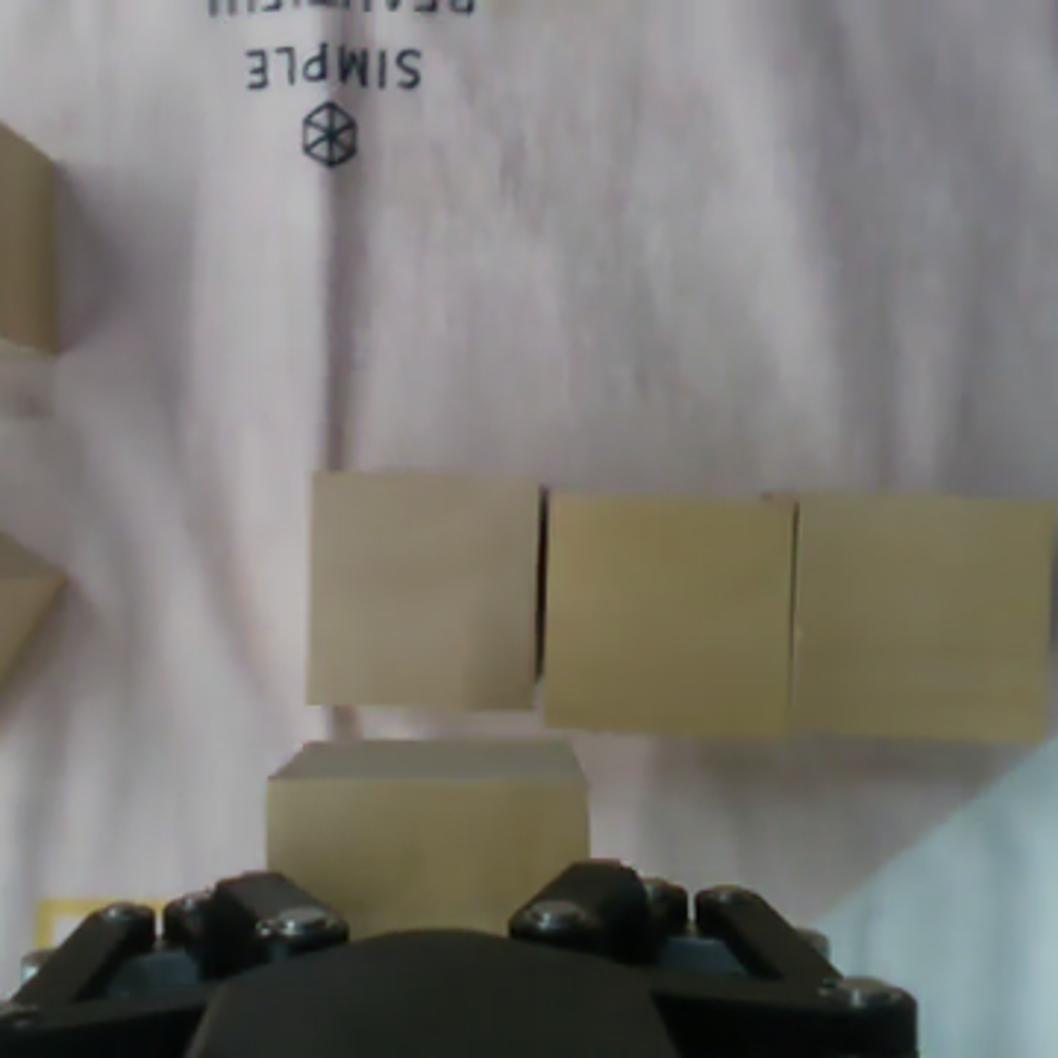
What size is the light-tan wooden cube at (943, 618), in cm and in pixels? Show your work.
True size ≈ 6.0 cm
Edges: (798, 613), (1048, 622)
Size in the image = √((1048 − 798)² + (622 − 613)²) = 250 px
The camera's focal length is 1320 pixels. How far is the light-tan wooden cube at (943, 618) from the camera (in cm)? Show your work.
Distance = focal length × true size / size in the image = 1320 × 6.0 / 250 = 31.7 cm
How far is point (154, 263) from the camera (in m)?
0.40
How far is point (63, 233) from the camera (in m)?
0.40
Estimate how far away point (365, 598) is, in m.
0.34
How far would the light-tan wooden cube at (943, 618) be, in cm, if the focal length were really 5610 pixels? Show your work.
Distance = focal length × true size / size in the image = 5610 × 6.0 / 250 = 134.6 cm
